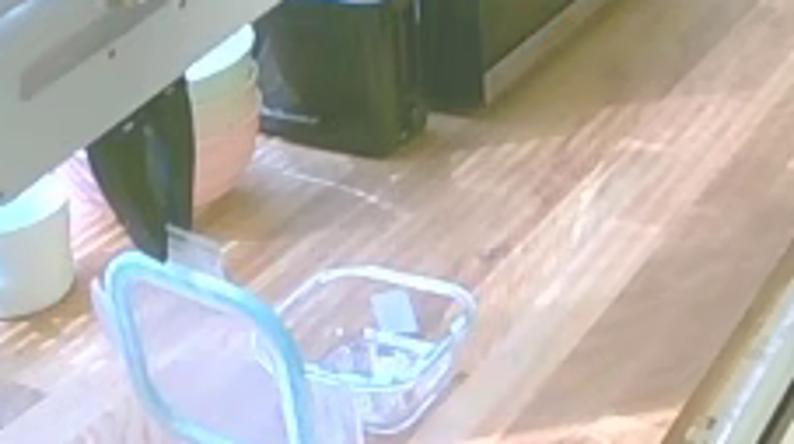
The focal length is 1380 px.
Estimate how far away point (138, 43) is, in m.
0.589
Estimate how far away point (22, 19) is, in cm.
53.0
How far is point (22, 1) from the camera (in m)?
0.531
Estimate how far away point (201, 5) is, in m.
0.615
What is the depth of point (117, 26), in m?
0.578
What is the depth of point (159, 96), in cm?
62.4
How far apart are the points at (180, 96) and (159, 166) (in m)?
0.034
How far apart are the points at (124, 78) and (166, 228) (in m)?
0.100
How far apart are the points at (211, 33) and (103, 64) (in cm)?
6.7
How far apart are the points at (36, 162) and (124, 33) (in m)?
0.066
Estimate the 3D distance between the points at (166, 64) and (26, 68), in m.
0.079
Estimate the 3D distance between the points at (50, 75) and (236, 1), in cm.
11.1
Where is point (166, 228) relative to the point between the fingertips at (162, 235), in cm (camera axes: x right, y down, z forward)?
0.5, -0.4, -1.9
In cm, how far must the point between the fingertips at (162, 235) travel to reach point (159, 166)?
5.3
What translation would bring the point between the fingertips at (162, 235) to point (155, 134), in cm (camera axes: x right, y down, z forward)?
0.4, -4.8, -4.4
